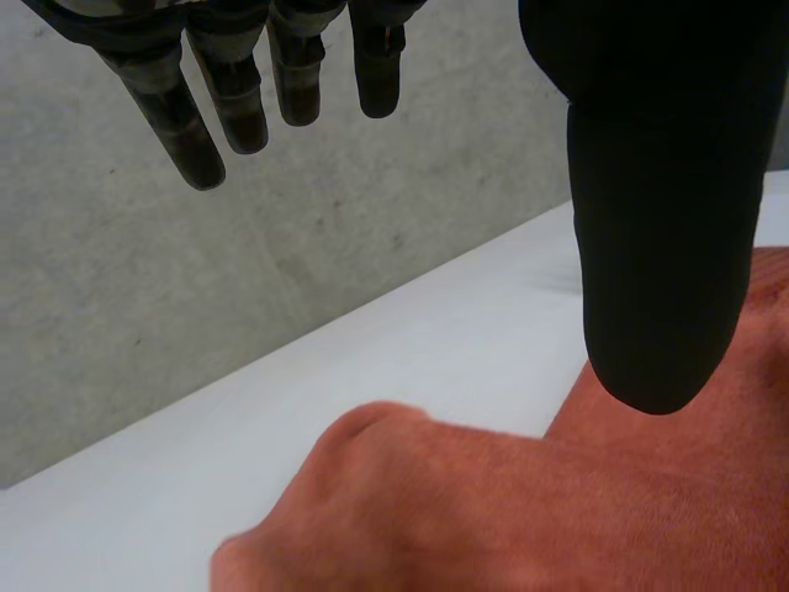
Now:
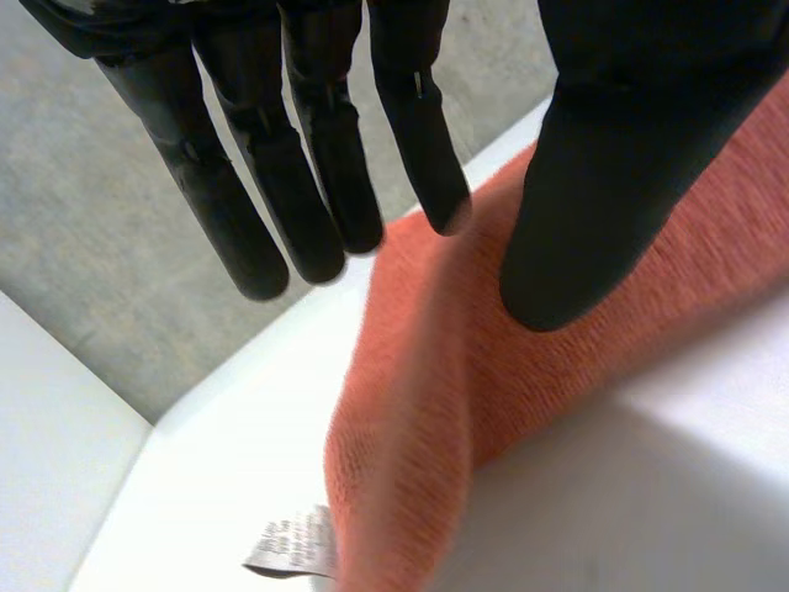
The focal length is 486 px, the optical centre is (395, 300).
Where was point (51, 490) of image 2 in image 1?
out of view
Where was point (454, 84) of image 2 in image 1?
[299, 271]
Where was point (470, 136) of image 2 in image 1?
[305, 314]
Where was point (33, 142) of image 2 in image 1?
out of view
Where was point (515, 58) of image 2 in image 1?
[358, 260]
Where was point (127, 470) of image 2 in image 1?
out of view
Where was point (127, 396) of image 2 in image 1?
out of view
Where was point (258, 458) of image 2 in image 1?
out of view
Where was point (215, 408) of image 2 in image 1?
out of view
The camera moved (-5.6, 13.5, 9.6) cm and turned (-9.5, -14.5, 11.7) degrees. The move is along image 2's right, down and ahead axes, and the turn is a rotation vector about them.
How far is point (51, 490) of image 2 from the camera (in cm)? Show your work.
In image 1: out of view, so can't triangulate
Estimated depth ≈ 41.7 cm
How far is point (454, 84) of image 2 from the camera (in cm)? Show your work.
In image 1: (299, 271)
Lens distortion: small
Without the rotation = (299, 271) rotated by (9.5, 14.5, -11.7) degrees = (410, 198)
Disparity in y = 198 - 84 = 114 px
Pixels from centre = 198 - 300 = -102 px
Depth = (focal length · move down - pixels from centre · move ahead) / disparity = (486 · 13.5 - (-102) · 9.6) / 114 = (6561 - (-979.2)) / 114 = 7540.2 / 114 = 66.1 cm
